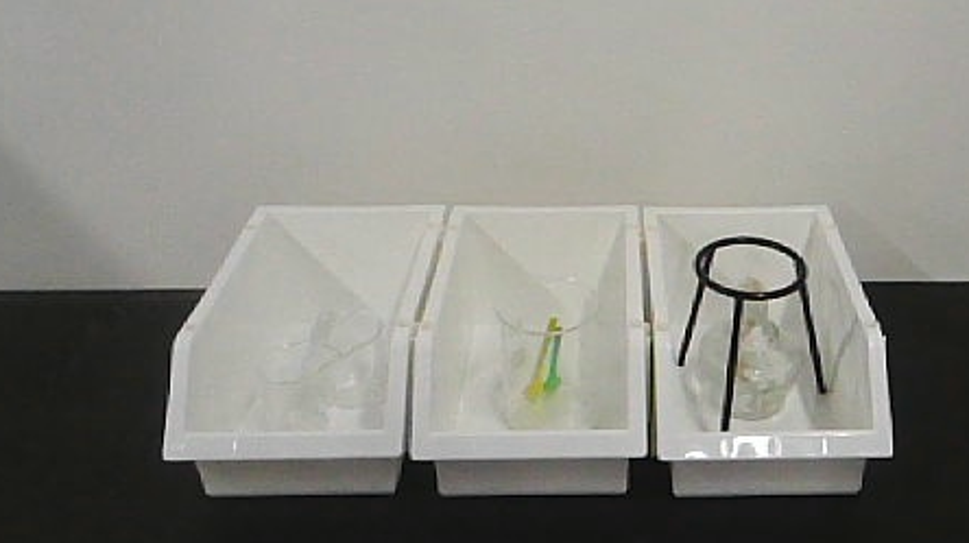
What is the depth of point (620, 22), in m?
0.889
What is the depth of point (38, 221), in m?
0.953
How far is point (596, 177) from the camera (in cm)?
94.4
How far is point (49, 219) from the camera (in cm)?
95.2
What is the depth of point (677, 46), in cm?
89.5
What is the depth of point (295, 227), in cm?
88.0
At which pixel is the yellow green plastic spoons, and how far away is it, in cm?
(546, 378), 82.1 cm
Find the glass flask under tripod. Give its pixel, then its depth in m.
(747, 369), 0.810 m
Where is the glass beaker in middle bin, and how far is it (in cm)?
(527, 319), 90.6 cm
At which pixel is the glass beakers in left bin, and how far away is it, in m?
(330, 376), 0.833 m
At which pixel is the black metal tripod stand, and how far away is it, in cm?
(703, 260), 88.9 cm
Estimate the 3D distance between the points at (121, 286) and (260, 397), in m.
0.252
